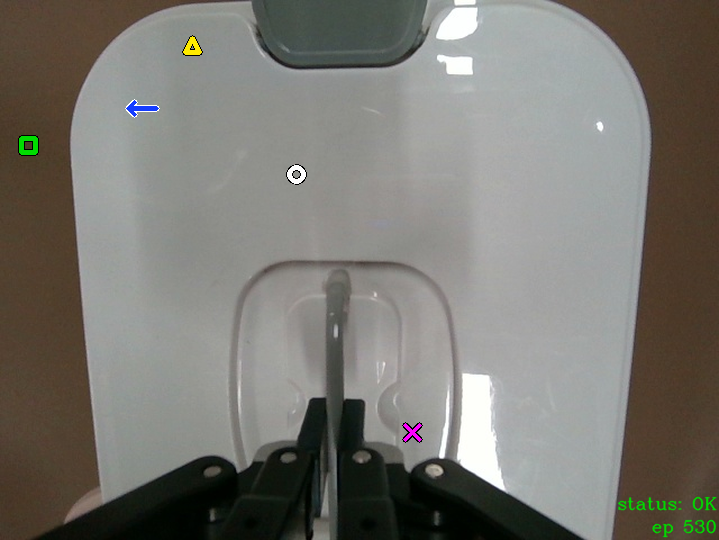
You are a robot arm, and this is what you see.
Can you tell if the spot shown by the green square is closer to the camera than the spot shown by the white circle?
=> No
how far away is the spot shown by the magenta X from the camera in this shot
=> 0.179 metres
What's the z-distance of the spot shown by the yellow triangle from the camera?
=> 0.161 metres
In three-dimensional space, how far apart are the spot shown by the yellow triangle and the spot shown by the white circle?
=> 0.061 metres
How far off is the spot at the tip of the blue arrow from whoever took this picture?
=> 0.168 metres
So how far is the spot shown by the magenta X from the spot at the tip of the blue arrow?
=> 0.171 metres
